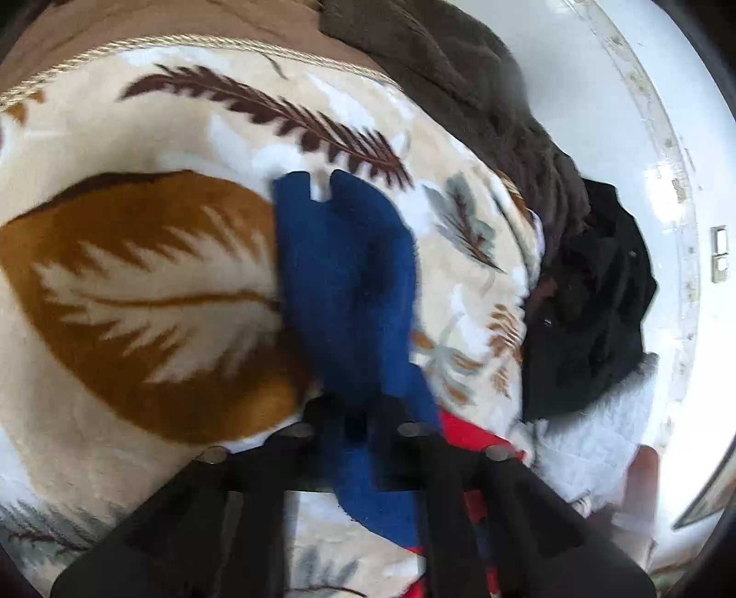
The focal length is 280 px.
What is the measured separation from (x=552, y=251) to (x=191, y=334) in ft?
1.760

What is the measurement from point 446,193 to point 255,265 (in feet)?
0.754

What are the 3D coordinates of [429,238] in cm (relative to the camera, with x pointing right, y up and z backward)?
(6.3, 5.2, -22.6)

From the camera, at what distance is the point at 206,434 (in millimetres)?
85

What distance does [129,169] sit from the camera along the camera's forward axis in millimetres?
75

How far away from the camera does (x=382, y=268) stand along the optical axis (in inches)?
4.97

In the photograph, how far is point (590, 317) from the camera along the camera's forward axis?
361 millimetres

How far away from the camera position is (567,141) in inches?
18.25

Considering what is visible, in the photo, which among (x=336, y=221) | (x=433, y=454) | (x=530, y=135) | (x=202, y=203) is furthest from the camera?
(x=530, y=135)

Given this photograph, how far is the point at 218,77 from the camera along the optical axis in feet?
0.346

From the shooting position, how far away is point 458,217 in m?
0.277

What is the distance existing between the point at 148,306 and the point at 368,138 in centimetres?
19.2

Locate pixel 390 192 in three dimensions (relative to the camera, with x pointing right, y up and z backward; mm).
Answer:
(27, 81, -201)

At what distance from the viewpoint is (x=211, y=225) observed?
0.094 m

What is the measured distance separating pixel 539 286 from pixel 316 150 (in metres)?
0.454

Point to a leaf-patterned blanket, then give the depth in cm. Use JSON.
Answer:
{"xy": [138, 285], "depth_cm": 7.5}

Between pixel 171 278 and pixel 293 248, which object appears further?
pixel 293 248

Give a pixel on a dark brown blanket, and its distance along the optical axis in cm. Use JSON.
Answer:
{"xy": [460, 78], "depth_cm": 25.3}

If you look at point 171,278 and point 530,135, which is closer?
point 171,278
